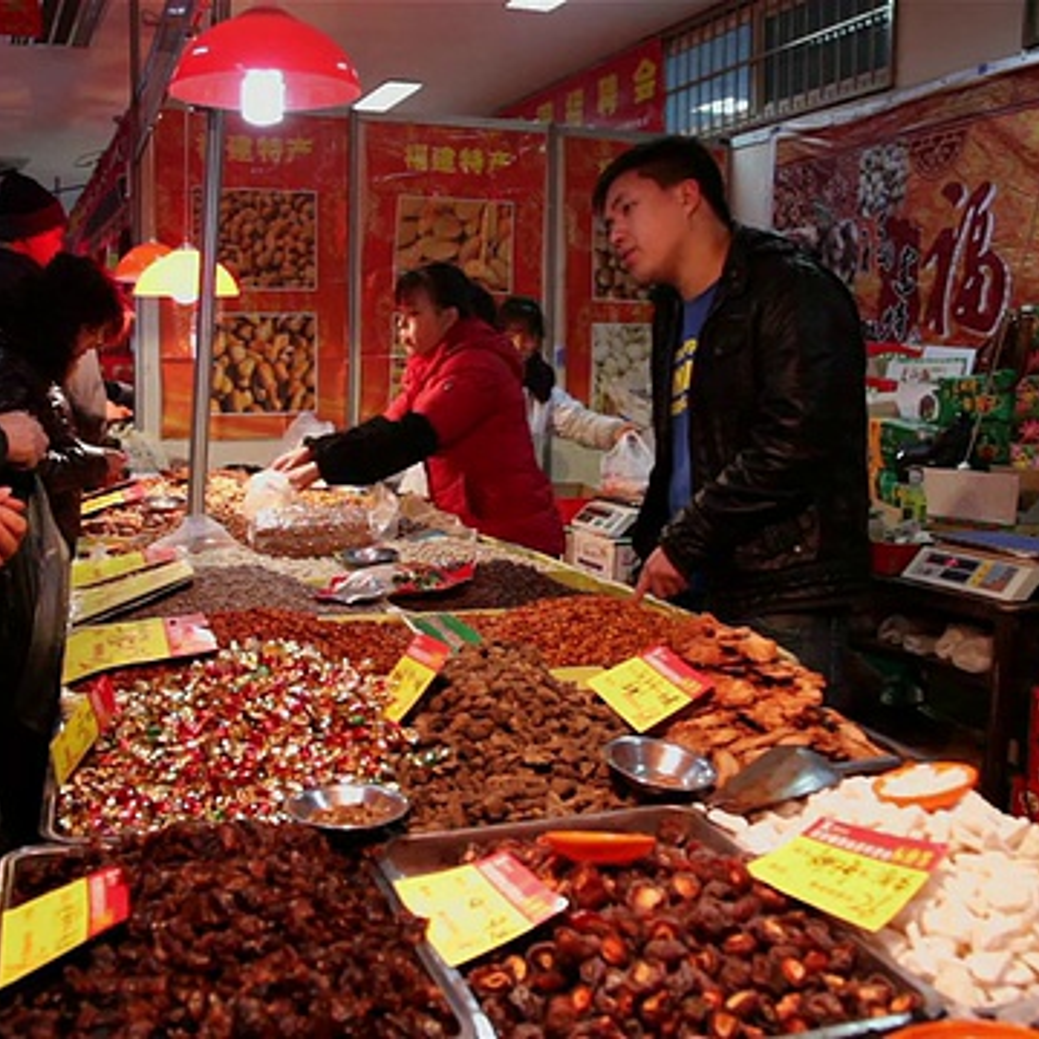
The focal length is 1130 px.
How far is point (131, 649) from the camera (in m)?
2.207
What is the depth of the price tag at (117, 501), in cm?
434.8
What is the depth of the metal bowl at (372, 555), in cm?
336.7
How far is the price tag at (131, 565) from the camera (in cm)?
300.8
